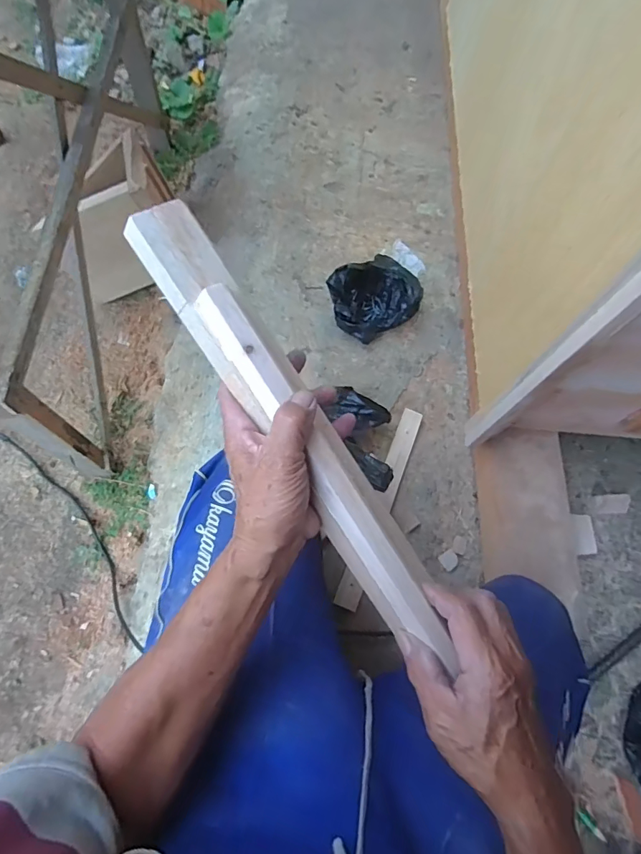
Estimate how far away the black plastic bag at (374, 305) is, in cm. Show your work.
Edges: (336, 324), (417, 277)
Physical size ≈ 17.4 cm
Size in pixels = √((417 - 336)² + (324 - 277)²) = 94 px
Focal length ≈ 450 px
Distance from the camera = focal length · physical size / size in pixels = 450 · 17.4 / 94 = 83.3 cm
